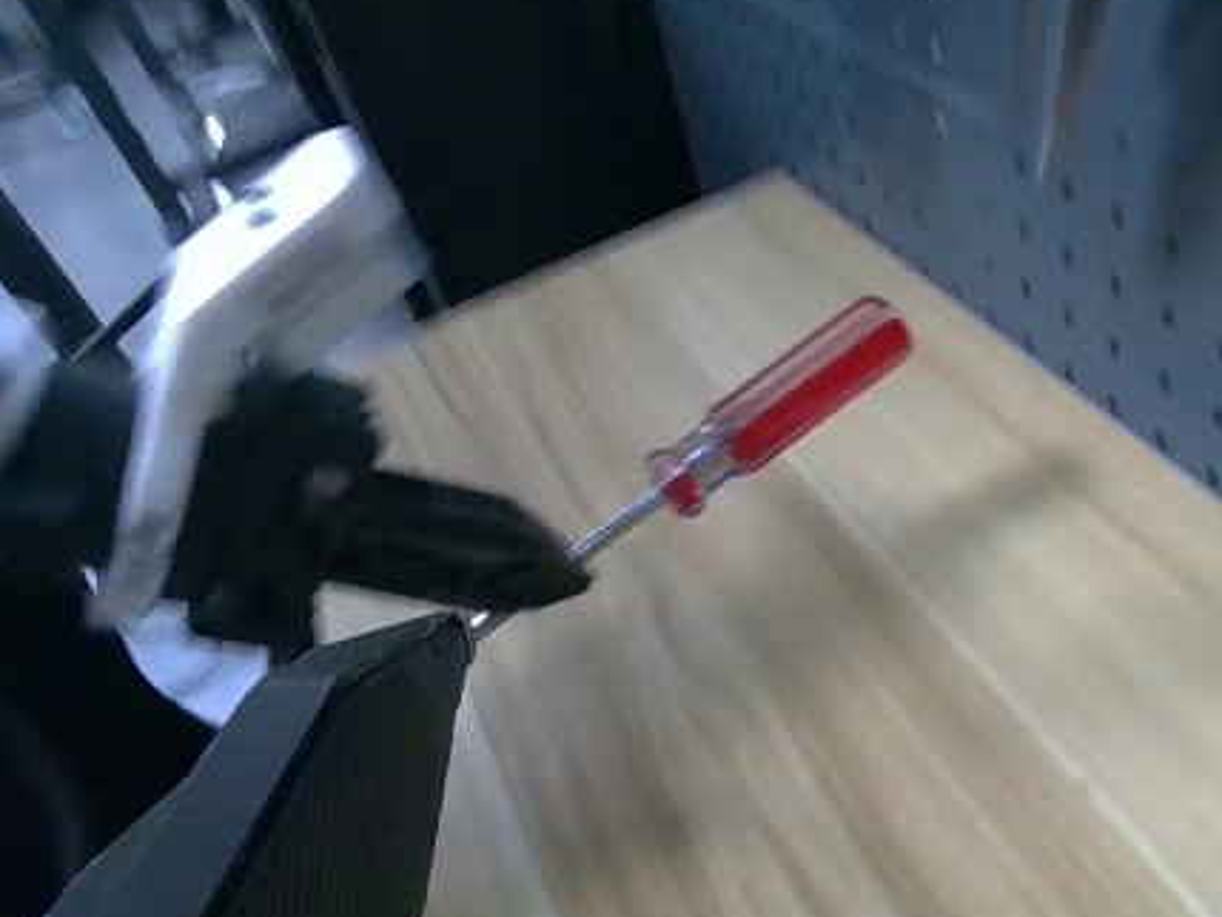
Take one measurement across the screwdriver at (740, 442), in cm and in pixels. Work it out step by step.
Actual span: about 2.3 cm
Opposite edges: (713, 406), (759, 467)
Span in pixels = sqrt((759 - 713)^2 + (467 - 406)^2) = 76 px
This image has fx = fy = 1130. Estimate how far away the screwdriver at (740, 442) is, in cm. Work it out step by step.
Distance = focal length * actual span / span in pixels = 1130 * 2.3 / 76 = 34.2 cm
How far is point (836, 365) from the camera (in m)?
0.327
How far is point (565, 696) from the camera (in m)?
0.362
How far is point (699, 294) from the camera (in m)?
0.522
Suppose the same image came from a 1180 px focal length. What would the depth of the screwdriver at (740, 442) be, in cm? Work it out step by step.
Distance = focal length * actual span / span in pixels = 1180 * 2.3 / 76 = 35.7 cm
